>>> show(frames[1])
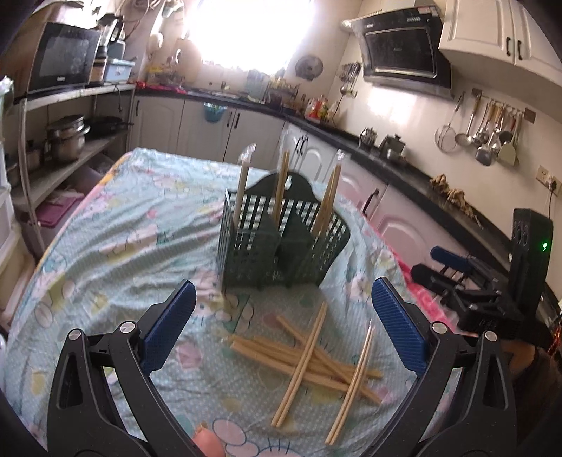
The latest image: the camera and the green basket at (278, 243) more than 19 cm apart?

yes

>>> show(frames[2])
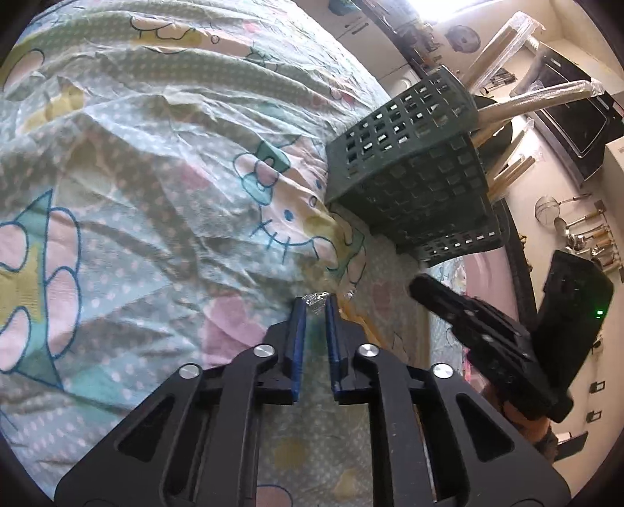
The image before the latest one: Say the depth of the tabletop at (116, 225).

30.2 cm

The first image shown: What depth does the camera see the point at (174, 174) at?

52.1 cm

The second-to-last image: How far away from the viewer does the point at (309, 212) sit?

35.3 cm

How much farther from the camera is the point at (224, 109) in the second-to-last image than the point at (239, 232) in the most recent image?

128.0 cm

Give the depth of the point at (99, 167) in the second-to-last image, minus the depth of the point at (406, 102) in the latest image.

80.1 cm

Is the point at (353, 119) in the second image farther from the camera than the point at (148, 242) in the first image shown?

no

